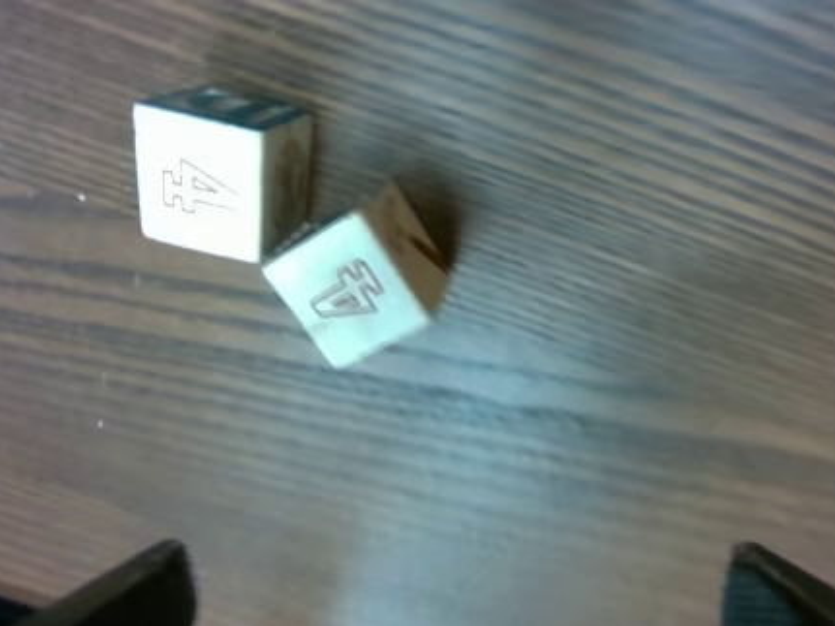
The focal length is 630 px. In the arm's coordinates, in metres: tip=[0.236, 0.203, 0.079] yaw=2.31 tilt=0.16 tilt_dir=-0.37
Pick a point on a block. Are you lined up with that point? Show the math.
Block: at (221, 142)
Spot straight below the gripper: (505, 318)
Gap right in the picture ≈ -0.059 m
Gap up in the picture ≈ 0.050 m
Picture right, in the arm's axes = (cos(yaw), sin(yaw)) = (cos(2.31), sin(2.31)) = (-0.674, 0.739)
Picture up, in the arm's axes = (-sin(yaw), cos(yaw)) = (-0.739, -0.674)
Move = gap right · picture right + gap up · picture up = -0.059 · (-0.674, 0.739) + 0.050 · (-0.739, -0.674) = (0.003, -0.077) m
New position = tip + move = (0.236, 0.203) + (0.003, -0.077) = (0.239, 0.126) m
Length of the move = √(0.003² + (-0.077)²) = 0.077 m
Lined up (within 0.02 m)? 0.077 ≥ 0.02, so no
